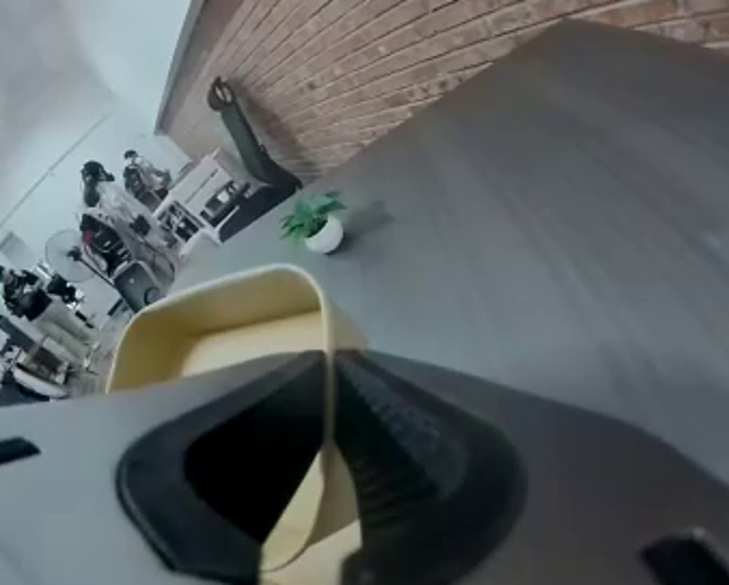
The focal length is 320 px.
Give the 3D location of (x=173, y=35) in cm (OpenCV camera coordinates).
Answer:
(-94.2, -120.0, 108.2)

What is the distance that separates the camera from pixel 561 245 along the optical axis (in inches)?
10.83

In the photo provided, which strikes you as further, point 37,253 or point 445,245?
point 37,253

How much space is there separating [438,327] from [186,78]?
2462mm

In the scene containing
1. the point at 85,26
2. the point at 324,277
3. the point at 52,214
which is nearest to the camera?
the point at 324,277

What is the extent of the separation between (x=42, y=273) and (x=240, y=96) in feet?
13.159

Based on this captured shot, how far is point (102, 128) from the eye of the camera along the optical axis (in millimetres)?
3210

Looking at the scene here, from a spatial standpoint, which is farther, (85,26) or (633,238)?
(85,26)

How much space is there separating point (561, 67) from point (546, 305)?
0.405 meters

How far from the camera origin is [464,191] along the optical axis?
0.391 metres

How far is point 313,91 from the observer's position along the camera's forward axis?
1.150 meters

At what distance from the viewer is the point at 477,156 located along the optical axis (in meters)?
0.409

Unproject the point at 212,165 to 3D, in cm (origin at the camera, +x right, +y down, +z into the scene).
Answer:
(-101.7, -80.7, 189.1)

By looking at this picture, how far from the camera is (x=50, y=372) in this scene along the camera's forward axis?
11.424 feet

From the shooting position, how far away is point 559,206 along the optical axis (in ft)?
0.966

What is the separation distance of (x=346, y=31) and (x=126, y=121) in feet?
14.546

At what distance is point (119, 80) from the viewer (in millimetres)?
2423

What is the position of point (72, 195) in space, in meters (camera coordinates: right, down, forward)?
(-3.898, -1.034, 3.223)

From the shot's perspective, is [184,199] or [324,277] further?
[184,199]

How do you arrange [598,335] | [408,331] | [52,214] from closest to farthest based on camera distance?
[598,335], [408,331], [52,214]

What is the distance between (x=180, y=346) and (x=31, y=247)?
5.123 m

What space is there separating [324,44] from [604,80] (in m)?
0.922

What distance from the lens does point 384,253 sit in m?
0.419
